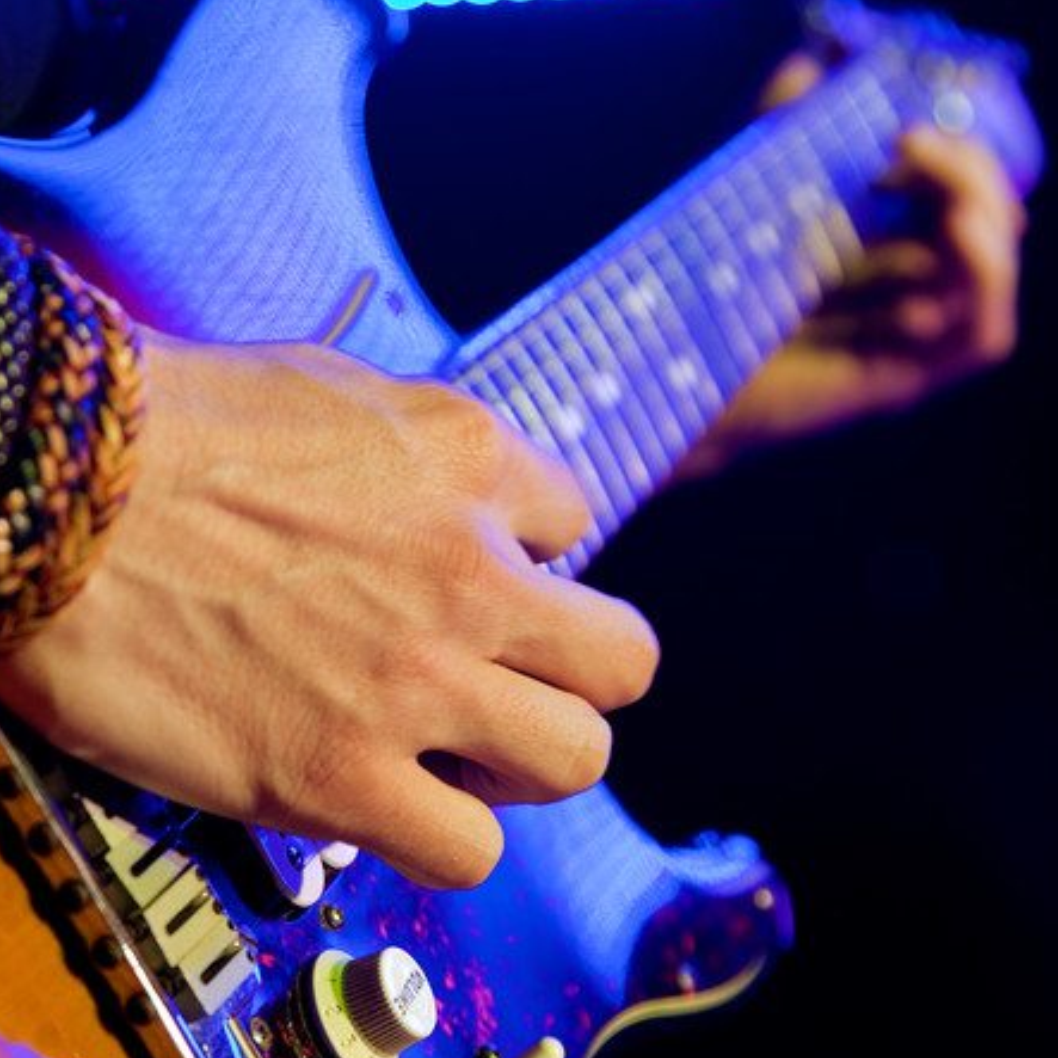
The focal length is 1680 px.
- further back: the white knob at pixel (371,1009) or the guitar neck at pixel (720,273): The guitar neck
